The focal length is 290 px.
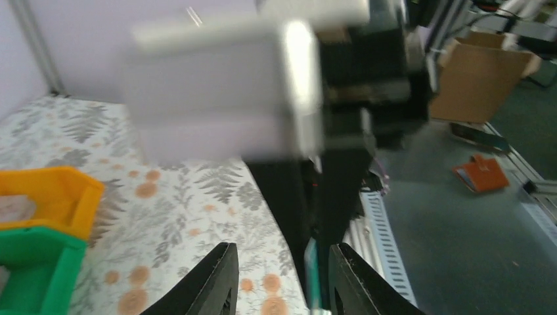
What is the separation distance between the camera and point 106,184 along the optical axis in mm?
555

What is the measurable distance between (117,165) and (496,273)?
2.484 feet

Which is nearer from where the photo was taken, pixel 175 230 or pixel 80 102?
pixel 175 230

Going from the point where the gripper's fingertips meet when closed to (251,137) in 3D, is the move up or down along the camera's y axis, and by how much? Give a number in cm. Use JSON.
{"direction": "up", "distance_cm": 3.8}

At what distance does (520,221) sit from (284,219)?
0.713 metres

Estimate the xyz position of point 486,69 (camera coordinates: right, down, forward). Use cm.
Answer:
(56.2, -23.6, 76.4)

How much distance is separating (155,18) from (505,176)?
92.4 centimetres

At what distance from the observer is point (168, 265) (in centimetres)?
44.9

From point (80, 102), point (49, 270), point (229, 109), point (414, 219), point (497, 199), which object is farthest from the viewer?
point (80, 102)

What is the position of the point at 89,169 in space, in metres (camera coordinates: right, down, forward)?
(-0.390, 0.027, 0.576)

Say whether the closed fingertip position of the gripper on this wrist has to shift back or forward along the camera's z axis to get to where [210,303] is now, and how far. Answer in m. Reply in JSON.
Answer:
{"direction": "back", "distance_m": 0.028}

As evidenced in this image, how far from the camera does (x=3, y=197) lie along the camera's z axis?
1.514 feet

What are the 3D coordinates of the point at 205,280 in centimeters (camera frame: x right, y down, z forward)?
(-1.7, 2.9, 6.6)

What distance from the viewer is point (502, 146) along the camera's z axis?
78.6 cm

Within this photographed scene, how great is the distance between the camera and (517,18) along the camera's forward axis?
2.155ft

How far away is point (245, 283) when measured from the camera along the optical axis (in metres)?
0.442

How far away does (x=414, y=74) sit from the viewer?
10.7 cm

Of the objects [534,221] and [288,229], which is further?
[534,221]

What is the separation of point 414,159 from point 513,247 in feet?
0.871

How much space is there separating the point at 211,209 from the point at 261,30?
519mm

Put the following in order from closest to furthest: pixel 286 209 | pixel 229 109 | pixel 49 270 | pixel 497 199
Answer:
pixel 229 109
pixel 286 209
pixel 49 270
pixel 497 199

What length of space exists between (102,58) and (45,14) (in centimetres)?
14.1

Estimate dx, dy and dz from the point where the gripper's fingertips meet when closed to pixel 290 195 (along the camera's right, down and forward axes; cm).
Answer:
(0.3, -1.8, 2.1)

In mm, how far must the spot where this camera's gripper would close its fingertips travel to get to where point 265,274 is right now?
395

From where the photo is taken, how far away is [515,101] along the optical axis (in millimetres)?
2687

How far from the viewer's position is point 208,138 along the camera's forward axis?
0.200ft

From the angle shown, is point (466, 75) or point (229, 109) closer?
point (229, 109)
